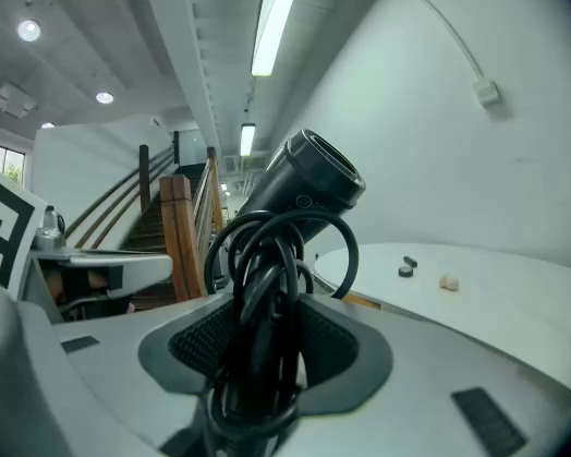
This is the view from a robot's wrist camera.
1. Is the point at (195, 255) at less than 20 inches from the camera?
No
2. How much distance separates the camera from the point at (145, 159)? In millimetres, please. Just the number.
2298
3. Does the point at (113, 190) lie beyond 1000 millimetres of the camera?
Yes
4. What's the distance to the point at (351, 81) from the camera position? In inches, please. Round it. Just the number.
36
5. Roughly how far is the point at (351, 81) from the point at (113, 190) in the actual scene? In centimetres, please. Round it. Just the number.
317
